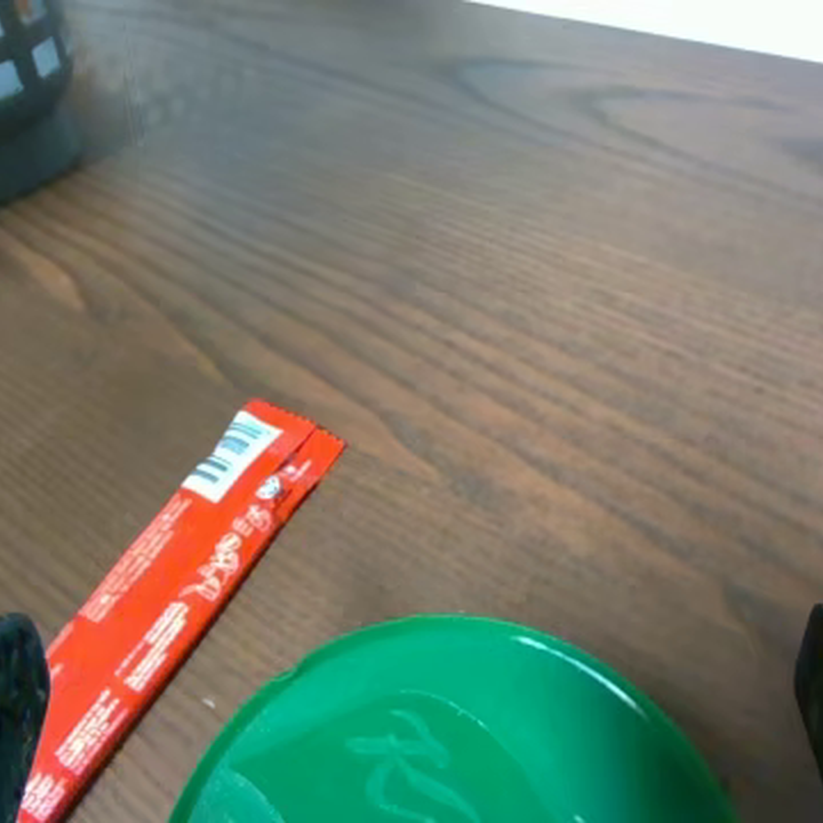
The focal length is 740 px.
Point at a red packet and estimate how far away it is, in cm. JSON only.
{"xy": [129, 638], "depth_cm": 17.9}
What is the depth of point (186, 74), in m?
0.43
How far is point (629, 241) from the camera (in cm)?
29.5
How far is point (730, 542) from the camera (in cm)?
19.9
